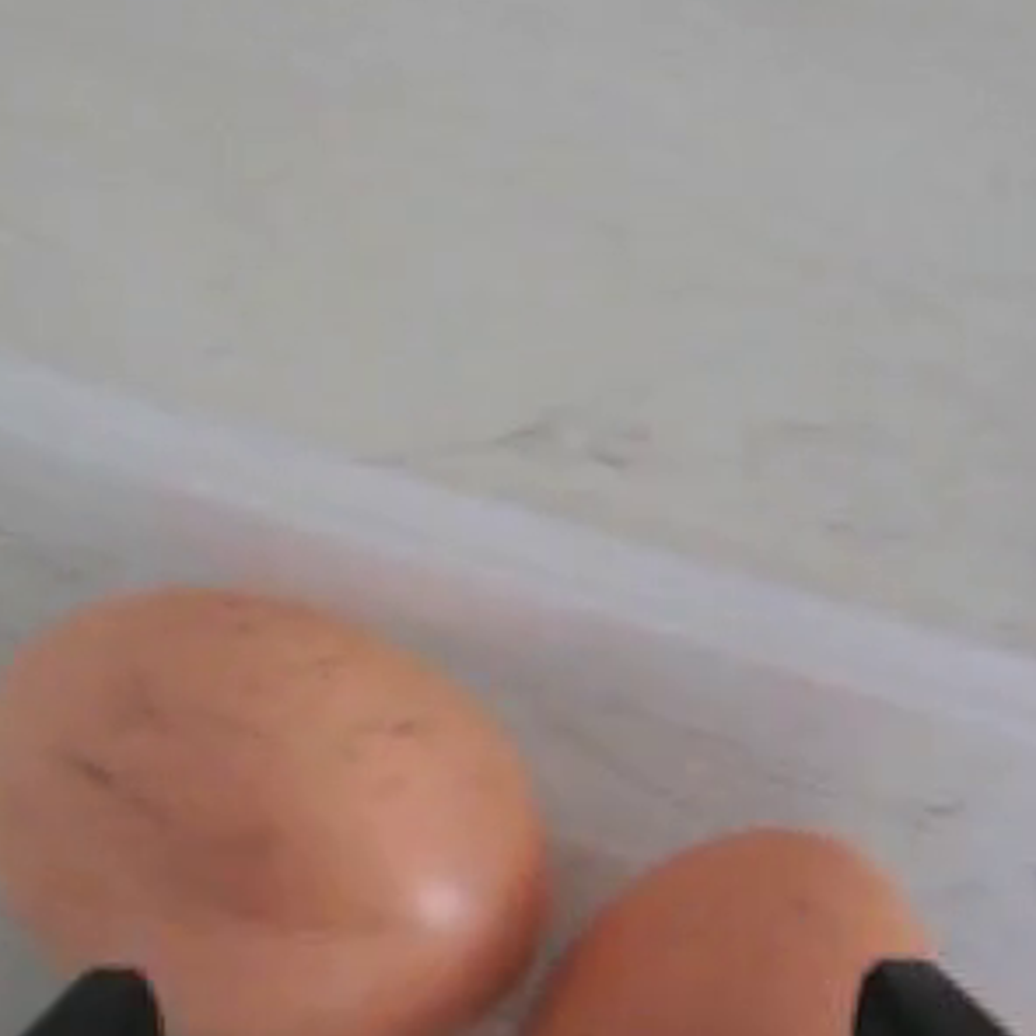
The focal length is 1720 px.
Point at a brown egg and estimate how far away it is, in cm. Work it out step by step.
Pixel: (232, 796)
Opposite edges: (4, 673), (517, 974)
Apparent span = sqrt((517 - 4)^2 + (974 - 673)^2) = 595 px
Physical span ≈ 5.6 cm
Distance from the camera = focal length * physical span / apparent span = 1720 * 5.6 / 595 = 16.2 cm
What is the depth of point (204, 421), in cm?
20.8
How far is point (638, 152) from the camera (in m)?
0.220
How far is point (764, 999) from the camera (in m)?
0.145
